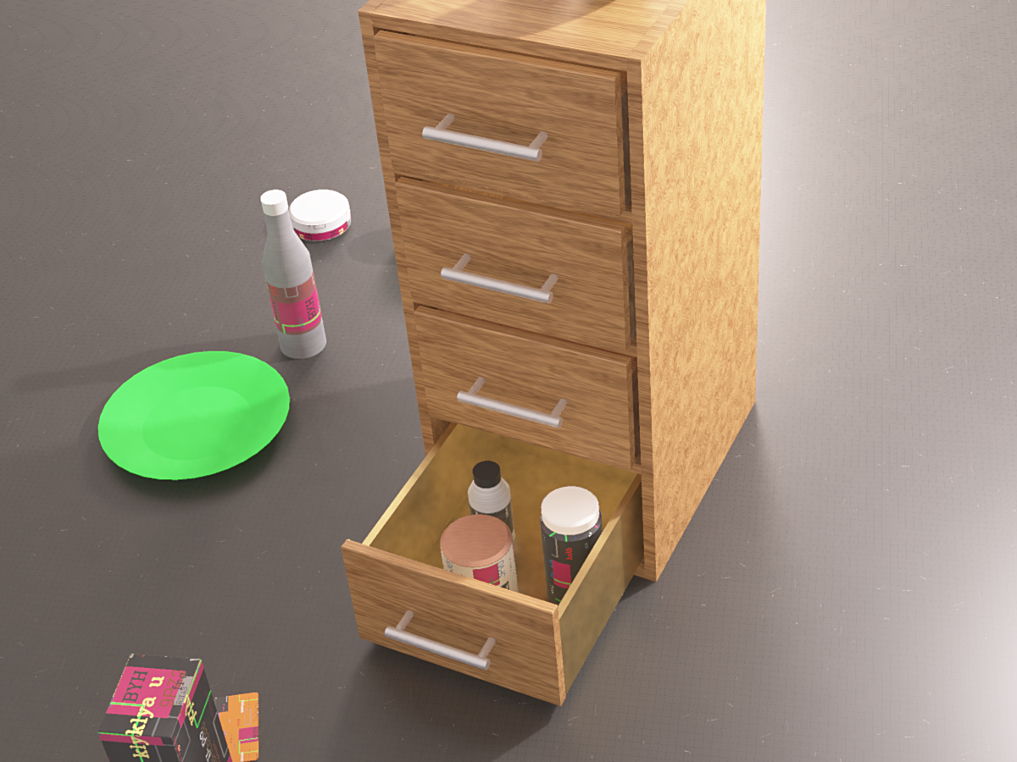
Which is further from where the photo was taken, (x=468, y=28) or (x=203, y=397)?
(x=203, y=397)

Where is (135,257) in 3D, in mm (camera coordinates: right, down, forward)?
(-525, -174, 2332)

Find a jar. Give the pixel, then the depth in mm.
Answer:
(567, 536), 1673 mm

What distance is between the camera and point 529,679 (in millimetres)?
1655

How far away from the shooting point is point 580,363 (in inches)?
63.76

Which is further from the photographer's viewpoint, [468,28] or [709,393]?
[709,393]

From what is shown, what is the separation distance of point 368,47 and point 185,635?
68.2 centimetres

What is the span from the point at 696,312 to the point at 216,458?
2.096 ft

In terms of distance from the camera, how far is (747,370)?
76.24 inches

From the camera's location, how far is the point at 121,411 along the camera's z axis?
2.059 m

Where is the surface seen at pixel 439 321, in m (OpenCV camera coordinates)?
(-0.070, -0.060, 1.673)

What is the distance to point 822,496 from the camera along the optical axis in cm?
187.4

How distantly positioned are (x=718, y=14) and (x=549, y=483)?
0.605 meters

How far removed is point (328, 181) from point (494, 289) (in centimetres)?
94.2

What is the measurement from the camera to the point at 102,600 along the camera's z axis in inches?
72.39

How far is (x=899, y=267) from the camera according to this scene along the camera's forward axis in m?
2.181

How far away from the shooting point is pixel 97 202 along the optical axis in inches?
96.32

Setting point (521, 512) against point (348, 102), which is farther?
point (348, 102)

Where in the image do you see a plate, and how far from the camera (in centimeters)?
(193, 415), 205.9 centimeters
